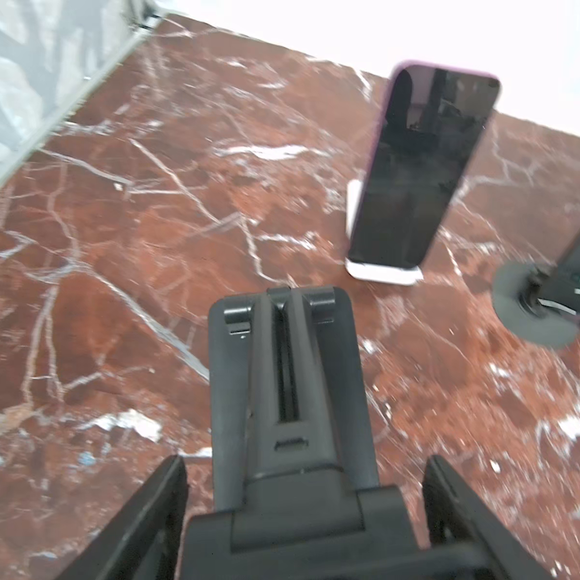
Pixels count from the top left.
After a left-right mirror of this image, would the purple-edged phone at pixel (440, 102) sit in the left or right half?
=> left
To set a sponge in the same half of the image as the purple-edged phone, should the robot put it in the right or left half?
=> right
